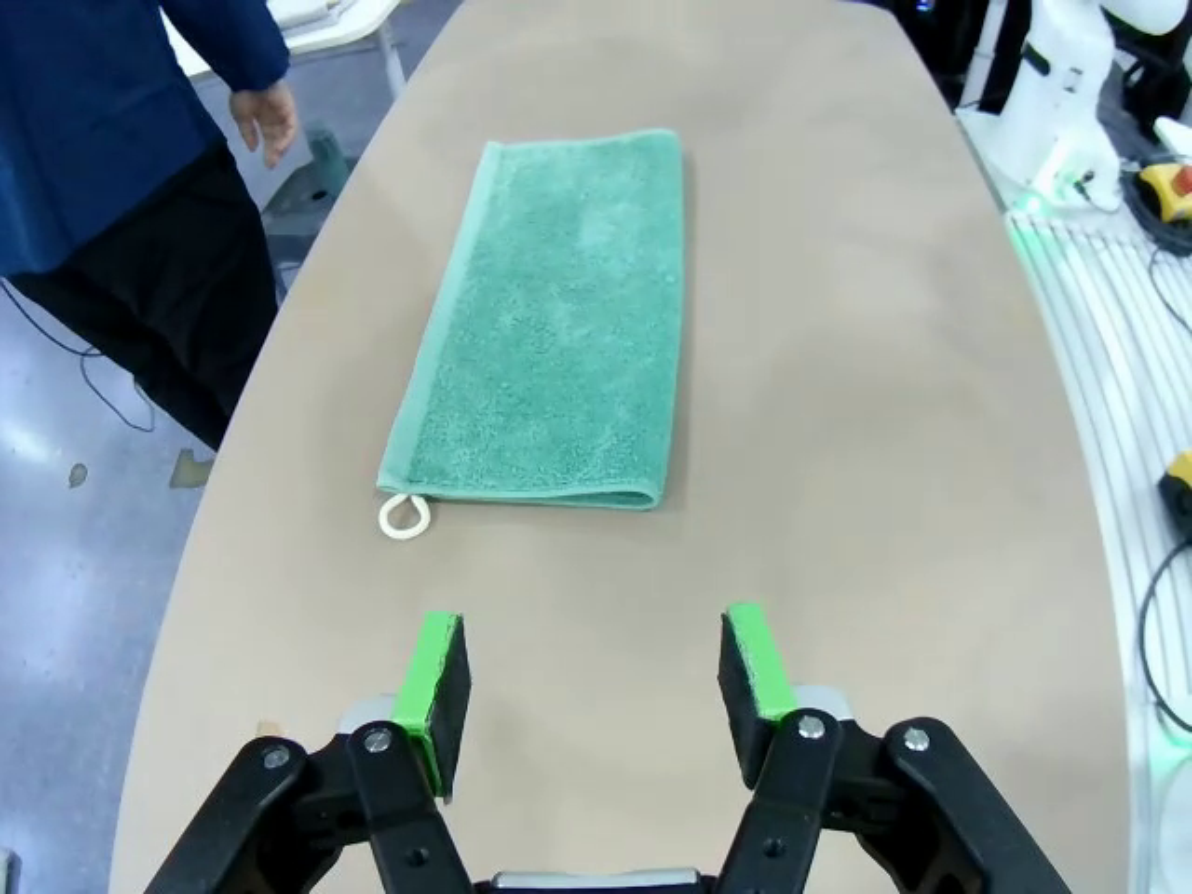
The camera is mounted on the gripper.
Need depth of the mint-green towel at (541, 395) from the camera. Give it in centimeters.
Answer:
42.2 cm
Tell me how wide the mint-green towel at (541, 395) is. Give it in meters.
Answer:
0.176 m
